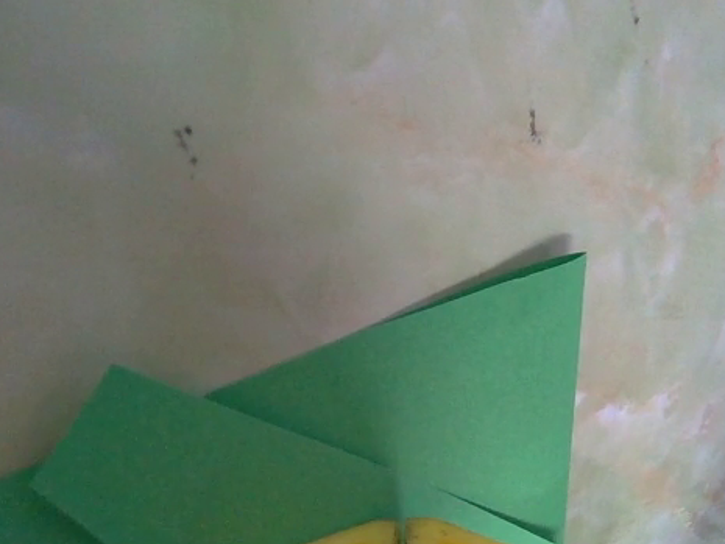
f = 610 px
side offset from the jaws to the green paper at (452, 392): 0.8 cm right
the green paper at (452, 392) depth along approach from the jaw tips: 0.5 cm
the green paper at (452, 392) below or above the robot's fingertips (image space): above
